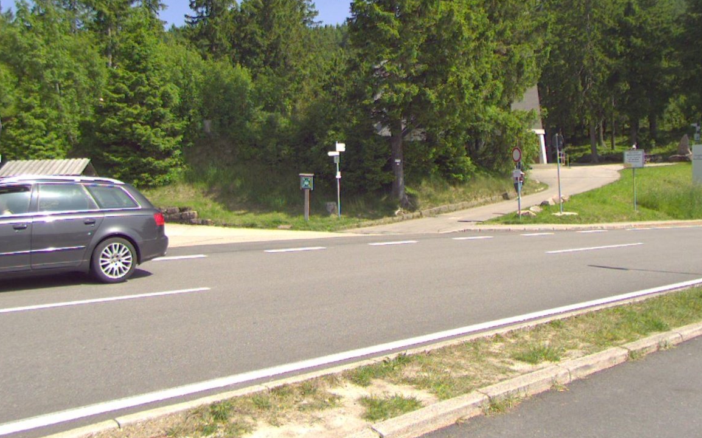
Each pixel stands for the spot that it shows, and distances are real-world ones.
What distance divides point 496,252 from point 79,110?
92.9 ft

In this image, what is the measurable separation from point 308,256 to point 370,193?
16859mm

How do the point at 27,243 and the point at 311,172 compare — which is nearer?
the point at 27,243

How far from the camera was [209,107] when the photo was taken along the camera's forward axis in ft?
101

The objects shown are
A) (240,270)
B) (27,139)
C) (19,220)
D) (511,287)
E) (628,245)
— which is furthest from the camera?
(27,139)

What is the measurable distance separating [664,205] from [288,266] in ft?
85.2

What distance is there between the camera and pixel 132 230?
8256mm

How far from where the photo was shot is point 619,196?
102 feet

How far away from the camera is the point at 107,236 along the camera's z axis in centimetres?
813

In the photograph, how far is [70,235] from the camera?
774 cm

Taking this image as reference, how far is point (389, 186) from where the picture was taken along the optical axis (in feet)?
90.7

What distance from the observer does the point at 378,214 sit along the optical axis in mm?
25804

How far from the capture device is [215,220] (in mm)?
25778

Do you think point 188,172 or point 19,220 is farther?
point 188,172

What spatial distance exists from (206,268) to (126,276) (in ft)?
4.21

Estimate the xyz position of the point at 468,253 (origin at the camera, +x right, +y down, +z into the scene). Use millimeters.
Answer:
(2193, 623, 11732)

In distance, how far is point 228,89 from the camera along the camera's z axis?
31.4 meters

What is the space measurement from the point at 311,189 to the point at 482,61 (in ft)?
31.9

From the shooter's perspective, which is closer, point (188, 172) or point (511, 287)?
point (511, 287)

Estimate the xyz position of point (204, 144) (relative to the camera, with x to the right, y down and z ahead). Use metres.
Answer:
(-7.59, -3.72, 30.28)

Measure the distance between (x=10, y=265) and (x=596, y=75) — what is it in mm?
74583

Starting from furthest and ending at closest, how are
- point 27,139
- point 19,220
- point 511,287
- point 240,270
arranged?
point 27,139, point 240,270, point 511,287, point 19,220

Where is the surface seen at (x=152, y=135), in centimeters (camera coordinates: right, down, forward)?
(-957, -384, 2786)
